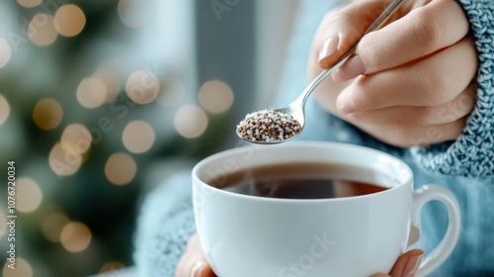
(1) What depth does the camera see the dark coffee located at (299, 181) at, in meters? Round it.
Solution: 0.42
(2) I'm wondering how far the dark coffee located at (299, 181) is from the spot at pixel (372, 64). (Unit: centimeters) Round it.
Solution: 7
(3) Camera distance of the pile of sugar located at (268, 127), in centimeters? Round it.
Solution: 39
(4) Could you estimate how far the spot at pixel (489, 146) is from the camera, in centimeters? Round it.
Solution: 40
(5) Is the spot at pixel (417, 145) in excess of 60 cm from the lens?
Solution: No
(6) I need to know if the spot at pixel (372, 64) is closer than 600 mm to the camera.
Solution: Yes
